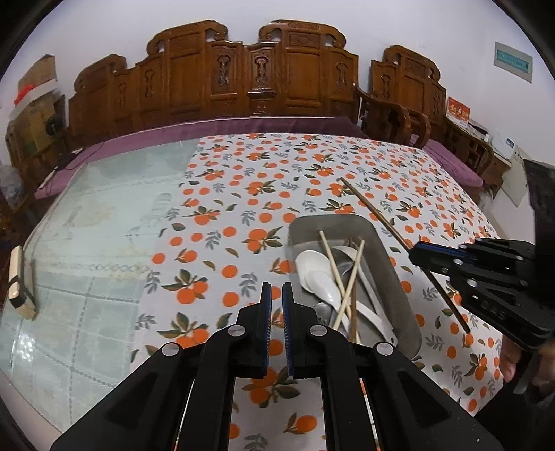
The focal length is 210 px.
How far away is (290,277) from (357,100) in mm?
1283

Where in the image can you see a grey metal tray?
(379, 261)

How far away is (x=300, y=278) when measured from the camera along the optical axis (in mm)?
251

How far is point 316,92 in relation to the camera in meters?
1.053

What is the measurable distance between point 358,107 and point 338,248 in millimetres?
1204

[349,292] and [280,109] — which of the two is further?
[280,109]

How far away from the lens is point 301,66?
3.139 ft

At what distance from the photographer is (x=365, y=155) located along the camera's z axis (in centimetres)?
55.4

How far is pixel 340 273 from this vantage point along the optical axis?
265 mm

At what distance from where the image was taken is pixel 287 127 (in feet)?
3.183

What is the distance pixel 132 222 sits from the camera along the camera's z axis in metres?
0.348

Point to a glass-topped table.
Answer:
(87, 222)

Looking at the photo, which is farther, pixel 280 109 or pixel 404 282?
pixel 280 109

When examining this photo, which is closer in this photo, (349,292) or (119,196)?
(349,292)

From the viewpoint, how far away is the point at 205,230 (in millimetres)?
334

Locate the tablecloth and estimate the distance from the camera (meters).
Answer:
(278, 167), 0.475 meters

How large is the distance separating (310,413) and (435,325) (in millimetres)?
212

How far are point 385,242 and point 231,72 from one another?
1229mm

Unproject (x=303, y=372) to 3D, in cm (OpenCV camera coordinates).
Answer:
(0.9, 4.8, 6.4)

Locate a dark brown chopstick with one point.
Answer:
(375, 210)

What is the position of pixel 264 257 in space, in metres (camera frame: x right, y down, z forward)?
(-0.017, 0.031, 0.304)
